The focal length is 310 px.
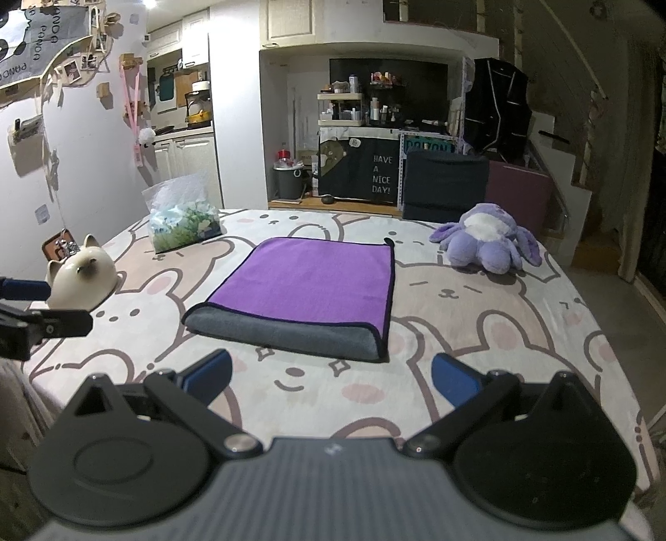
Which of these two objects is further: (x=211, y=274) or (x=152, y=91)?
(x=152, y=91)

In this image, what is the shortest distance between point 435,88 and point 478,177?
133.1cm

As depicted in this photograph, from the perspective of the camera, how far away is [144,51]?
0.872 meters

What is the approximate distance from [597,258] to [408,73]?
87.33 inches

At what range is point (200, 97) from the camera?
2173 mm

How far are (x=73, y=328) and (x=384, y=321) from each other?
38.6cm

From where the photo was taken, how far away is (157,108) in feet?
8.339

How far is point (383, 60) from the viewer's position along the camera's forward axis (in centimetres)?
195.3

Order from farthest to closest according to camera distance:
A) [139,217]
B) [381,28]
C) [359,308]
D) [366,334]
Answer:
[381,28]
[139,217]
[359,308]
[366,334]

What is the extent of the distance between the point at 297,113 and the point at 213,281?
2.327 metres

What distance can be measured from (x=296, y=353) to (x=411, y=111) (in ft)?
7.733

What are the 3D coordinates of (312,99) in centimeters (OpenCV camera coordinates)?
(-17.1, -153.5, 228.1)

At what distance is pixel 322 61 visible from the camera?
207.4cm

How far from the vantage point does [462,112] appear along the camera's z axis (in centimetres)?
169.7

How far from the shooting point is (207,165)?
2330 mm

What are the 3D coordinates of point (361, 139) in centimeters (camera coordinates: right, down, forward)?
(21.1, -102.8, 206.4)

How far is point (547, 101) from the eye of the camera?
149.0 centimetres

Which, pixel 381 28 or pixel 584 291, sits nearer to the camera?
pixel 381 28

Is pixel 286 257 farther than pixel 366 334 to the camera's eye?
Yes

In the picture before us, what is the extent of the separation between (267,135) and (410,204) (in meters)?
1.424

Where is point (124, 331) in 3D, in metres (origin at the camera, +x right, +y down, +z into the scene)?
(-0.343, 0.080, 0.422)

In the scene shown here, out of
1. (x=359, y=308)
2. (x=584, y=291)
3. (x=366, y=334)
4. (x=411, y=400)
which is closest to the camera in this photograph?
(x=411, y=400)

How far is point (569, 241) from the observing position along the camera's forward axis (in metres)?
1.962
